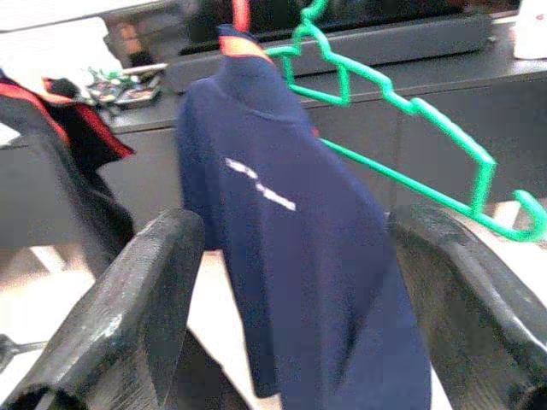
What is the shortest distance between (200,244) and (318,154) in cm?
13.5

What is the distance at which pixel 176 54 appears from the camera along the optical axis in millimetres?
930

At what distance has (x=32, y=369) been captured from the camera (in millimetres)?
62

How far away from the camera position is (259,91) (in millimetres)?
247

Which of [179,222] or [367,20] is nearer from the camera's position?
[179,222]

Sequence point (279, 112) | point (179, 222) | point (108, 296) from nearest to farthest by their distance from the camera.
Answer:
point (108, 296) < point (179, 222) < point (279, 112)

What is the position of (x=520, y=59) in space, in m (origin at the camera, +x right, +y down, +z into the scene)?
(0.505, -0.299, 0.709)

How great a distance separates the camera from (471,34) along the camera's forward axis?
779mm

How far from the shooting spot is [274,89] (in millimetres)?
236

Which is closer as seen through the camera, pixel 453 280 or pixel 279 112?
pixel 453 280

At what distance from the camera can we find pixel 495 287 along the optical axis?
0.199 ft

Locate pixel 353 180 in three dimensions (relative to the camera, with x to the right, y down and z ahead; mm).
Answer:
(46, -14, 205)

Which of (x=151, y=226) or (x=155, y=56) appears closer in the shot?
(x=151, y=226)

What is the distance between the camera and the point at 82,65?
104.6 cm

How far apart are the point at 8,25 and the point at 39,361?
1305 millimetres

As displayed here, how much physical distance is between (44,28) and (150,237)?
1.234 meters

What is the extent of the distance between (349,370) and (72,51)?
1.177m

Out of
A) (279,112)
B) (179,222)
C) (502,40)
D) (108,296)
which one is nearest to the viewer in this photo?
(108,296)

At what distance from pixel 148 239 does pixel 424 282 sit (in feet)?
0.205

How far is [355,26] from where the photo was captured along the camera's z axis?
0.850 meters

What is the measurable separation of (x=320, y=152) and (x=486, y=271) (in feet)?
0.525

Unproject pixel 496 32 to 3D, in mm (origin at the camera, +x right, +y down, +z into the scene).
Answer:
(555, -434, 867)

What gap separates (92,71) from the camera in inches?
39.54
